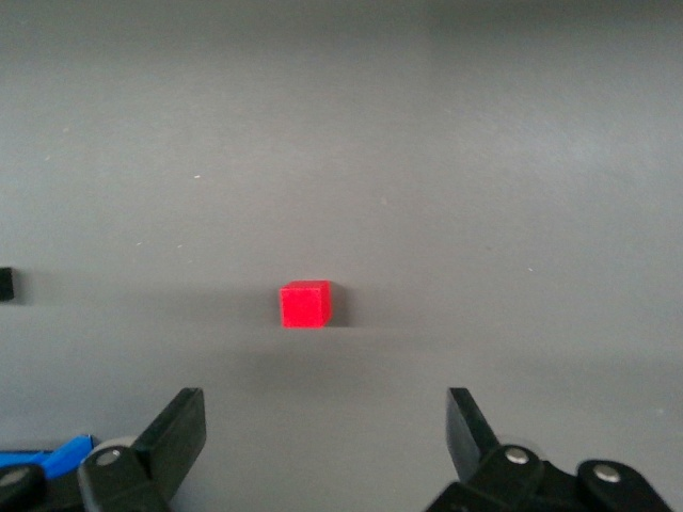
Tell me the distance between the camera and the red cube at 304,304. 343 mm.
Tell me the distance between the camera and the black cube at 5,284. 430 mm.
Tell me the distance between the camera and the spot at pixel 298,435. 402 mm.
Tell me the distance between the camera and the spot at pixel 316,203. 373 mm.
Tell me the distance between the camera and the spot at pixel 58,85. 403 mm.
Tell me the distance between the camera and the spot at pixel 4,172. 424 mm.
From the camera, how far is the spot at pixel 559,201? 338 mm.
